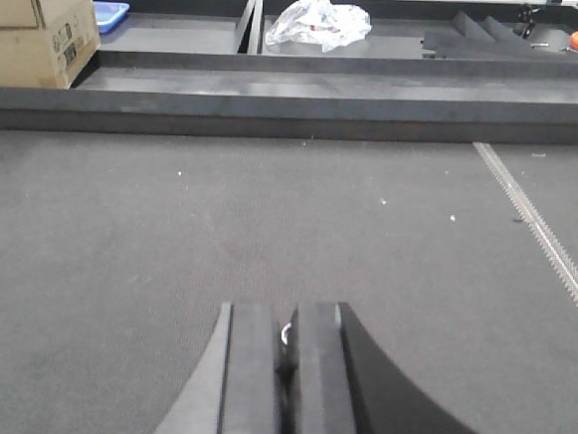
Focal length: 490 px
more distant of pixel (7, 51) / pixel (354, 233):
pixel (7, 51)
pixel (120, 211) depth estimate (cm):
68.1
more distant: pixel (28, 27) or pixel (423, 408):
pixel (28, 27)
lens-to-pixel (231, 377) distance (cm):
8.9
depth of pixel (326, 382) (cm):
8.8
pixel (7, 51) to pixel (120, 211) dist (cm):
34.6
